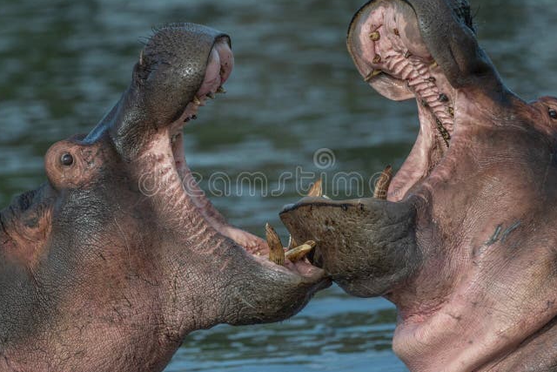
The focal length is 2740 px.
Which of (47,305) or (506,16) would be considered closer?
(47,305)

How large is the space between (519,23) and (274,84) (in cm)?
483

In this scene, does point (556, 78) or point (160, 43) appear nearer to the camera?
point (160, 43)

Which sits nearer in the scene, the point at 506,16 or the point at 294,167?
the point at 294,167

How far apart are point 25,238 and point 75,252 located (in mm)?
309

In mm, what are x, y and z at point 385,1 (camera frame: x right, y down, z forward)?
(425, -735, 10920)

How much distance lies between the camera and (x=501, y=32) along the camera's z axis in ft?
103

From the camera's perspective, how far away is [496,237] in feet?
34.7

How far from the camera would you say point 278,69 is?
2990 cm

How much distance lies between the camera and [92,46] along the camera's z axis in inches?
1321

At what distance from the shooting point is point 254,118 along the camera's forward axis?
26090 millimetres

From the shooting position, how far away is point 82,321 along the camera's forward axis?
10.7m

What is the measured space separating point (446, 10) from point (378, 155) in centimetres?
1211

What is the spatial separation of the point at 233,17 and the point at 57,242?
79.1 ft

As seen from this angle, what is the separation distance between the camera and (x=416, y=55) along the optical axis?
1099 cm

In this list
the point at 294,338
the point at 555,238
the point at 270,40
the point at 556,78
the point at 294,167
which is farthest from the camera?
the point at 270,40

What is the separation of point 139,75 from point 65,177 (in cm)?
50

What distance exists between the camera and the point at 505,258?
34.6 feet

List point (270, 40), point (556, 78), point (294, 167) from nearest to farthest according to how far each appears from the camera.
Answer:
point (294, 167)
point (556, 78)
point (270, 40)

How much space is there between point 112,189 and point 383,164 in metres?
11.7

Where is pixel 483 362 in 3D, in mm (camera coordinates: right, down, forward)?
(791, 682, 10592)

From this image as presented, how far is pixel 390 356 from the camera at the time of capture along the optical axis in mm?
15500

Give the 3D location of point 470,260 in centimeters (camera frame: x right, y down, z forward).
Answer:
(75, 29, 1065)
